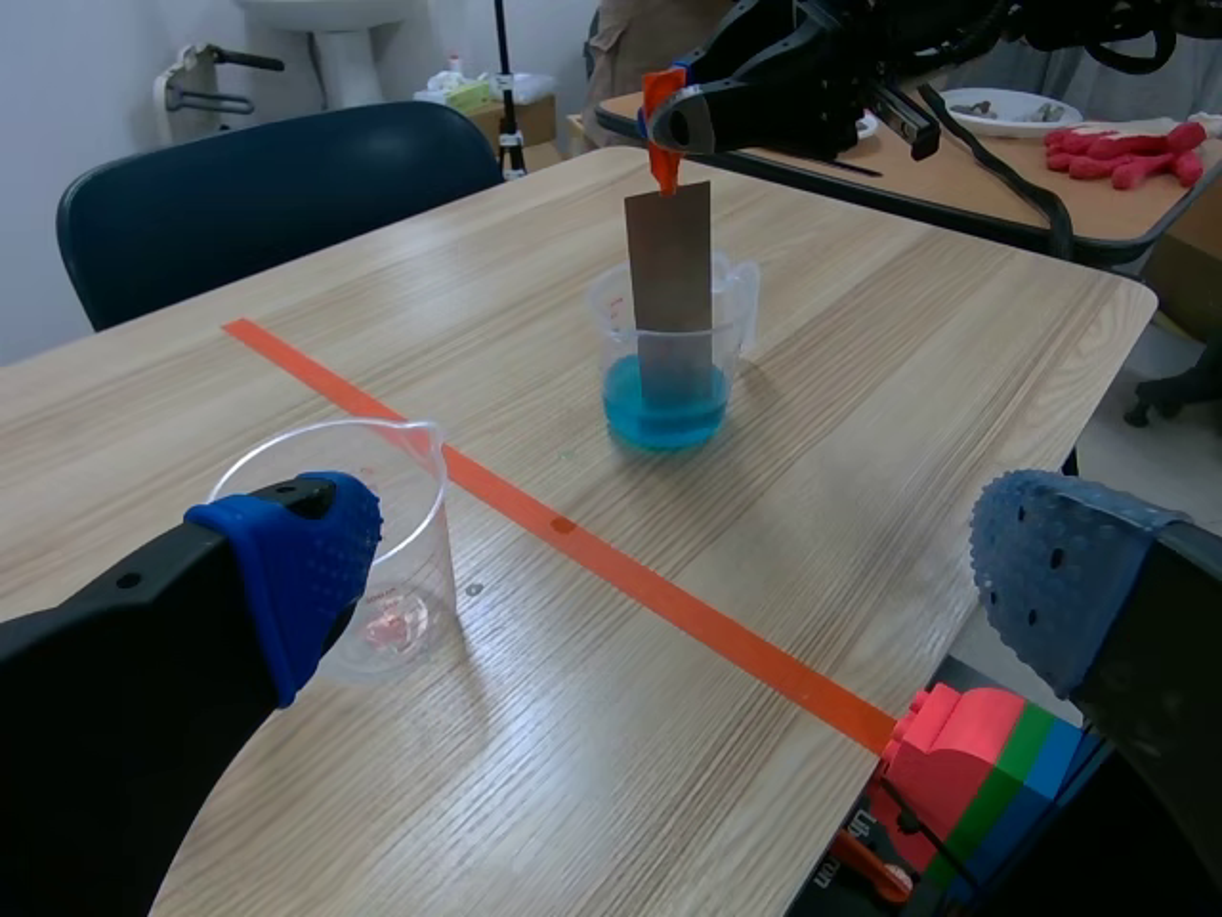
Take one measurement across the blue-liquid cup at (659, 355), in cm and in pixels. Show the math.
Real span ≈ 9.1 cm
Opposite edges: (601, 362), (751, 344)
Span in pixels = √((751 - 601)² + (362 - 344)²) = 151 px
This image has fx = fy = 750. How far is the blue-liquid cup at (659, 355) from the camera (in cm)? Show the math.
Depth = focal length · real span / span in pixels = 750 · 9.1 / 151 = 45.2 cm
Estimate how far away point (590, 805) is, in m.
0.284
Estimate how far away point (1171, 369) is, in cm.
178.3
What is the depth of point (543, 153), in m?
2.373
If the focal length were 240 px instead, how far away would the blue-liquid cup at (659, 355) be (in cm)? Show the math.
Depth = focal length · real span / span in pixels = 240 · 9.1 / 151 = 14.5 cm
